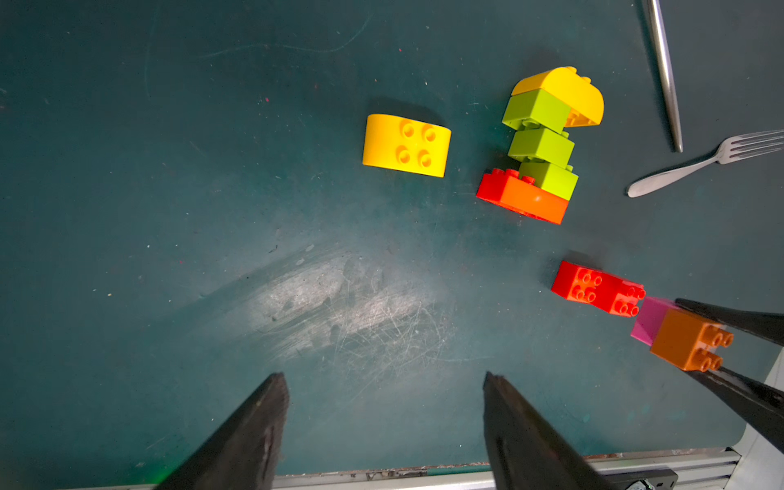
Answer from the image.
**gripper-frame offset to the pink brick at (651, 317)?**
right 202 mm, down 59 mm, forward 99 mm

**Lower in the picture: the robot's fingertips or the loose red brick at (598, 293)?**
the robot's fingertips

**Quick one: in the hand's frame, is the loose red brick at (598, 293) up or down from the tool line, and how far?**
down 80 mm

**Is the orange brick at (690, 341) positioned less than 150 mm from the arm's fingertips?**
no

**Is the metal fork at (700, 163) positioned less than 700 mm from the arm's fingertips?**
yes

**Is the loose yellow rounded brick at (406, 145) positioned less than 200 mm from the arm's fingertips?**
yes

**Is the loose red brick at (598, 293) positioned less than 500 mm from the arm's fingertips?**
yes

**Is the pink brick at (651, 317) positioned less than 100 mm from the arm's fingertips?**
no

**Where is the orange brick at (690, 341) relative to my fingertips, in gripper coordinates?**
right 201 mm, down 53 mm, forward 70 mm

